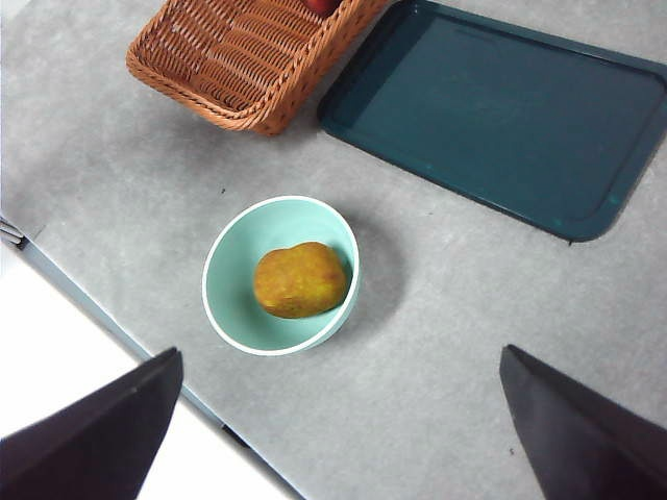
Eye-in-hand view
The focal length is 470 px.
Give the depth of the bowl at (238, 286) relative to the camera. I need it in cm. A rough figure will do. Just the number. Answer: 37
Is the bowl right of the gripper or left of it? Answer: left
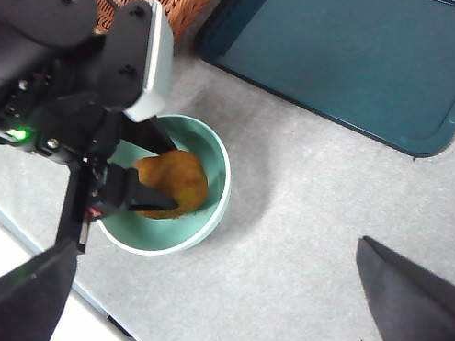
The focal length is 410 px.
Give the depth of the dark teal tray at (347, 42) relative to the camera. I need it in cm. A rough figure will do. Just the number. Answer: 40
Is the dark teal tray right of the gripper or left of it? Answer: right
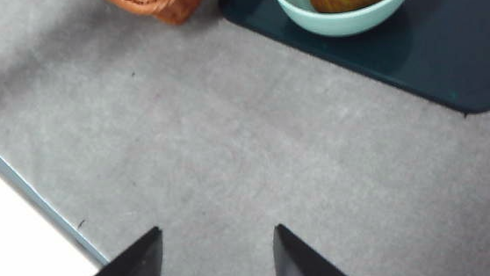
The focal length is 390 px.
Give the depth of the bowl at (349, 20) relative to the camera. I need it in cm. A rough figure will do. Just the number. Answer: 30
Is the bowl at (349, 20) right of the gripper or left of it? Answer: right
